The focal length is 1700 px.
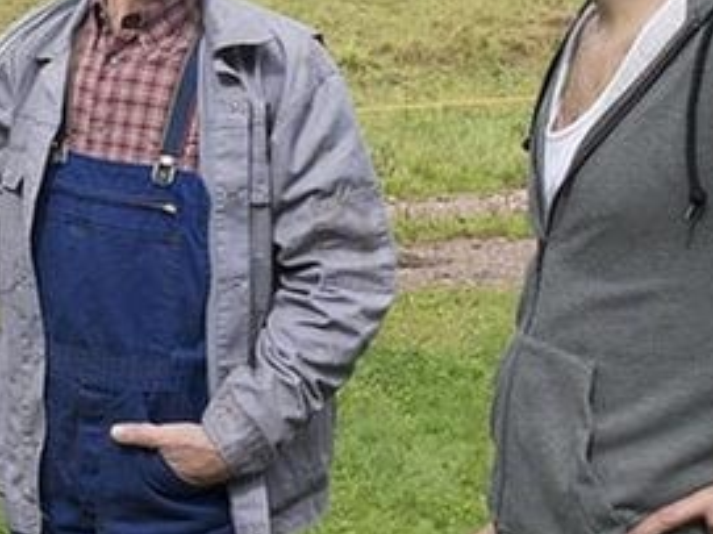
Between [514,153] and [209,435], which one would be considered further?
[514,153]

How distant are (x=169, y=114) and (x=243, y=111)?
135 millimetres

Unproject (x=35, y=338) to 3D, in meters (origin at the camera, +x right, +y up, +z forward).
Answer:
(-0.55, -0.12, 2.88)

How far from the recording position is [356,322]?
280 cm

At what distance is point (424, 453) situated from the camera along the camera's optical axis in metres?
6.02

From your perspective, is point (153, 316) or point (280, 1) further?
point (280, 1)

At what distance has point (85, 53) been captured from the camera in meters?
2.93

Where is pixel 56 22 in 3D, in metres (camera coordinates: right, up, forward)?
(-0.53, 0.44, 3.00)

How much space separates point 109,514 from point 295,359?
0.43 metres

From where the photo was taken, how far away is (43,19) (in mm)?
3020

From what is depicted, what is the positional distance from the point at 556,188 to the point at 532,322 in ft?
0.58

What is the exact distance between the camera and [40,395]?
289 cm

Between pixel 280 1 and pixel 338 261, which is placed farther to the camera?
pixel 280 1

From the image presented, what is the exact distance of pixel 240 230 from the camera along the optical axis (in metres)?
2.76

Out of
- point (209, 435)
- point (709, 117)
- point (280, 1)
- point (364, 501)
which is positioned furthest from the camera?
point (280, 1)

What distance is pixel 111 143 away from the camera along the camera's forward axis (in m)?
2.84

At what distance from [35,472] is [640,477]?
3.93 ft

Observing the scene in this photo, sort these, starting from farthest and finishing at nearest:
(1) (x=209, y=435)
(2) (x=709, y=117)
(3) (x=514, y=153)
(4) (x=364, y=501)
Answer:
(3) (x=514, y=153) > (4) (x=364, y=501) > (1) (x=209, y=435) > (2) (x=709, y=117)

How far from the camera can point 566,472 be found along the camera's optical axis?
2161mm

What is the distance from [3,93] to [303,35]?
575mm

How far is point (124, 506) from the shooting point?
2843mm

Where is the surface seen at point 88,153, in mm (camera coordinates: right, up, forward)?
(-452, 191, 2854)

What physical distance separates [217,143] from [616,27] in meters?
0.80
